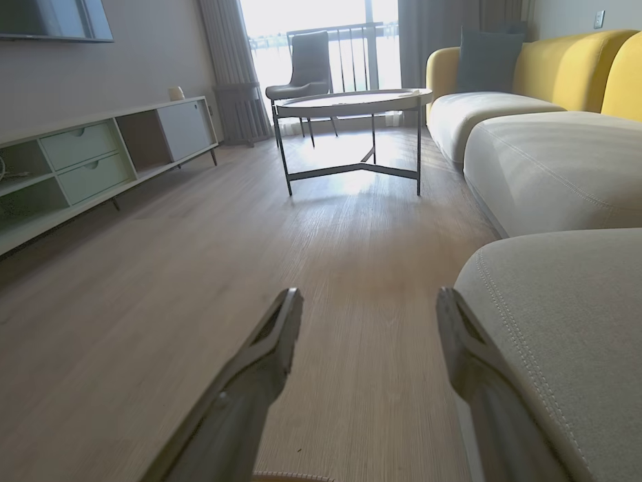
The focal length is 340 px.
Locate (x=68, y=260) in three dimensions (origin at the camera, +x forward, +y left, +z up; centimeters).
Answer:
(158.6, 107.2, -8.6)

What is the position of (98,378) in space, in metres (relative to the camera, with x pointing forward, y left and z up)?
(0.894, 0.540, -0.335)

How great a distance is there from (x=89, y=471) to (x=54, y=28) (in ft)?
8.165

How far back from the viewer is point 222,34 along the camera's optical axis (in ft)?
11.475

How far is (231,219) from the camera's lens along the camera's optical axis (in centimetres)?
173.4

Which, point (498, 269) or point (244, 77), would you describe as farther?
point (244, 77)

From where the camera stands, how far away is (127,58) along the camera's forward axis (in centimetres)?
264.9

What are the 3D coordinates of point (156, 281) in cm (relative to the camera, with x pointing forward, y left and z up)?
(129.2, 57.7, -14.5)

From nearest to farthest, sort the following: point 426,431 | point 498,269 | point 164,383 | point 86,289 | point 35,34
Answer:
1. point 498,269
2. point 426,431
3. point 164,383
4. point 86,289
5. point 35,34

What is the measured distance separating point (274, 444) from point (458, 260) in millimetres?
752

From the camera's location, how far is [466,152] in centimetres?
150.3

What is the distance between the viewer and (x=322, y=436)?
2.066 feet

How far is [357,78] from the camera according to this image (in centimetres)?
370.5

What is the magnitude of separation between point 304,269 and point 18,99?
188.2 cm

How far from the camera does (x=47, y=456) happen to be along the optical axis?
2.321ft

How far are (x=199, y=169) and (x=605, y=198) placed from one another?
2.780m

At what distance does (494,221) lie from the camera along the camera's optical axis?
3.701 feet

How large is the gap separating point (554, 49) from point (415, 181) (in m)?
1.135

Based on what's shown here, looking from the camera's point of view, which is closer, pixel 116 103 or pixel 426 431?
pixel 426 431

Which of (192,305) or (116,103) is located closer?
(192,305)

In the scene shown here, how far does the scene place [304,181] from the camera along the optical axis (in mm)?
2122

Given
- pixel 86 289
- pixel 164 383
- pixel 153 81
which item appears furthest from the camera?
pixel 153 81

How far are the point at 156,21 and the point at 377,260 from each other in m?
3.045
